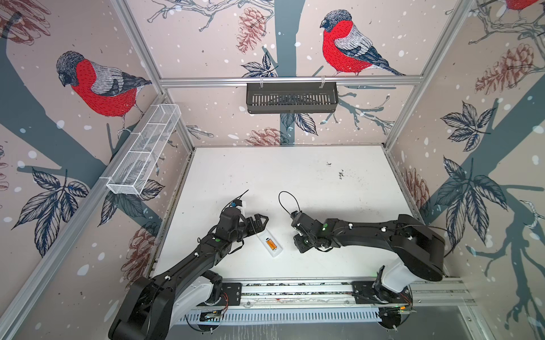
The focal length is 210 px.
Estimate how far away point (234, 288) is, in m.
0.757
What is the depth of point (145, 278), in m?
0.447
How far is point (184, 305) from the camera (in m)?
0.507
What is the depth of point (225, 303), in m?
0.726
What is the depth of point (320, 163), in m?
1.165
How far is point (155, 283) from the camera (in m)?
0.447
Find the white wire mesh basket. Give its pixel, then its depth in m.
(130, 174), 0.724 m
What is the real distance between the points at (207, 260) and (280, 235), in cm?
38.5
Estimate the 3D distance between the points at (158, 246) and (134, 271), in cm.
13.1
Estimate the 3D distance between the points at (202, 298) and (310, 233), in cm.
37.6
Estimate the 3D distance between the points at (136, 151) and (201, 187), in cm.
37.0
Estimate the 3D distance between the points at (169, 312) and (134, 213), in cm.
53.4
